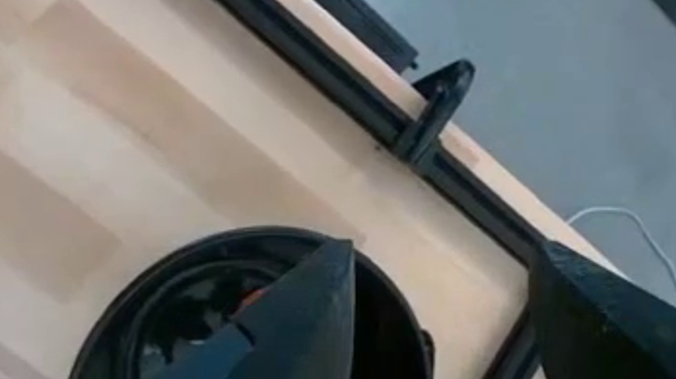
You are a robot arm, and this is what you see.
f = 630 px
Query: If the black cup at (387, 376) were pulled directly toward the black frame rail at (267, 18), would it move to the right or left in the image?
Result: Left
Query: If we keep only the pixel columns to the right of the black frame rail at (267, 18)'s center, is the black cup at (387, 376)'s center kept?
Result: Yes
